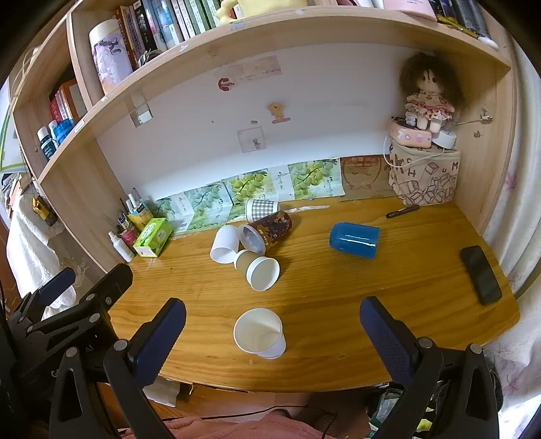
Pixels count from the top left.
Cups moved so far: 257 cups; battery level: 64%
> Looking at this photo, would you say point (x=424, y=92) is nearer to the camera than point (x=206, y=203)? Yes or no?
yes
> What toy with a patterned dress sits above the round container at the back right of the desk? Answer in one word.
Doll
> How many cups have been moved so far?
So far, 257 cups have been moved.
> Estimate how far from the lens point (x=186, y=360) is. Answer in cm.
about 34.4 cm
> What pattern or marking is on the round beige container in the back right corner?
Brown line drawings
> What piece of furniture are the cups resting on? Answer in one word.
Desk
